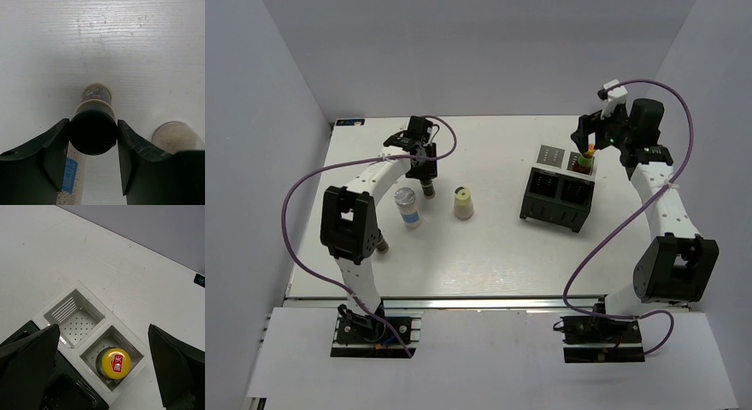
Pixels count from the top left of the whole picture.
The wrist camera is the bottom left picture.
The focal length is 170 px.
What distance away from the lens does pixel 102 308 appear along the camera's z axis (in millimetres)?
292

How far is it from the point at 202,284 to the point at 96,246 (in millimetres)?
322

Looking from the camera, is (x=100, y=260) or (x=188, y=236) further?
(x=100, y=260)

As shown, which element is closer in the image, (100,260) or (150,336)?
(150,336)

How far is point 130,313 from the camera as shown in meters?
0.43

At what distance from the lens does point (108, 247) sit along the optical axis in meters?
0.49

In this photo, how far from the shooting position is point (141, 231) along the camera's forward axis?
453 mm

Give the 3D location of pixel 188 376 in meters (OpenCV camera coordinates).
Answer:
(0.039, 0.031, 0.073)

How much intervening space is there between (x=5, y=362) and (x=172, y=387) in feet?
0.28

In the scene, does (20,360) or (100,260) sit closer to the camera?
(20,360)

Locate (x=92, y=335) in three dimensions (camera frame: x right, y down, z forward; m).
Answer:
(-0.017, 0.047, 0.276)

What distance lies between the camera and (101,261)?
475mm

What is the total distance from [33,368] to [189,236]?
17.29 inches

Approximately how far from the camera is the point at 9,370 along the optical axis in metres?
0.08

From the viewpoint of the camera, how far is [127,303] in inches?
17.18

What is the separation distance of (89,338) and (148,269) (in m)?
0.29

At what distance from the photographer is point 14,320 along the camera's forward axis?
1.360ft
